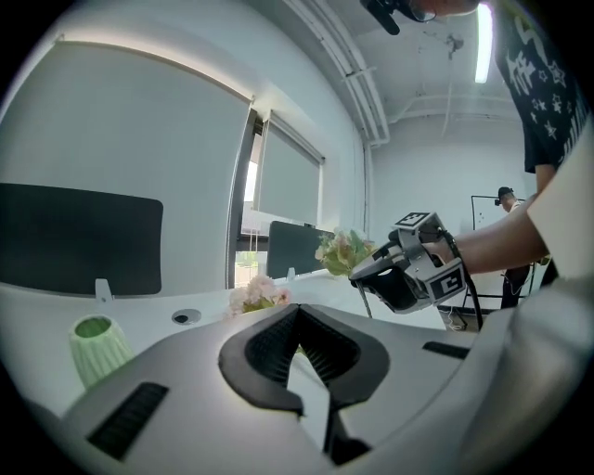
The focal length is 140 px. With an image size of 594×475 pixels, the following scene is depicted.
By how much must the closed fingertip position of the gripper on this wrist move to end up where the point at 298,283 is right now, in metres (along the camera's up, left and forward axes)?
(-0.149, -0.002, 0.474)

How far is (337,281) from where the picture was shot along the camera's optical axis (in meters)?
0.649

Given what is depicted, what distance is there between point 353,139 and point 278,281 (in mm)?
1944

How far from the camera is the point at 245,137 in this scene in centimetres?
67.9

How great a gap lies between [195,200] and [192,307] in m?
0.394

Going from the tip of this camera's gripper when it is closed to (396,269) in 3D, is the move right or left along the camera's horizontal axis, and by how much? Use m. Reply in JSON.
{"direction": "right", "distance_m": 0.167}

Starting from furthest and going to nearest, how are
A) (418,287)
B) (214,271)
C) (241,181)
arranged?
(241,181) → (214,271) → (418,287)

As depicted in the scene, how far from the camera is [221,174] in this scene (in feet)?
1.783

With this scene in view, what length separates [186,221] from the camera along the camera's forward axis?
0.447m

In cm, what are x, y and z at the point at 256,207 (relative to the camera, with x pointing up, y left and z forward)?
(15.7, 21.1, 72.7)

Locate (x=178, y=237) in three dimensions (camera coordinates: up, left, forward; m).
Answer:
(-0.002, 0.431, 0.427)

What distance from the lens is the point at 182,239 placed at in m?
0.439

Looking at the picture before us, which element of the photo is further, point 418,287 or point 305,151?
point 305,151

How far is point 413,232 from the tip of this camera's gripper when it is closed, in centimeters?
19.9

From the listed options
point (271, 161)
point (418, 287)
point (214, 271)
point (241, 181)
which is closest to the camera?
point (418, 287)

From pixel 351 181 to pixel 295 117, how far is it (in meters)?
0.936

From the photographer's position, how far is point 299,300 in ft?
1.370

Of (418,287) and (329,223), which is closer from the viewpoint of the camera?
(418,287)

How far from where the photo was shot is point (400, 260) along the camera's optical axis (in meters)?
0.196

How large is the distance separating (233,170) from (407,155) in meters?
2.599

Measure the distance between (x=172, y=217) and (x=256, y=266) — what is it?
1.779 ft

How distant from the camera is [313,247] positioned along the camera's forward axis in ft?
2.371

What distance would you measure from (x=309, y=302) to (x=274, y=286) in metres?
0.179

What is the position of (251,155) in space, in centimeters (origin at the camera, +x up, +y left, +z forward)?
(49.9, 27.6, 76.9)

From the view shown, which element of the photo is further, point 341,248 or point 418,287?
point 341,248

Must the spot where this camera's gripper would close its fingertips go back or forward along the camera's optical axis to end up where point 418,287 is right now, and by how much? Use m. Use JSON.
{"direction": "forward", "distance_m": 0.044}

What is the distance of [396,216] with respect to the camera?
1899mm
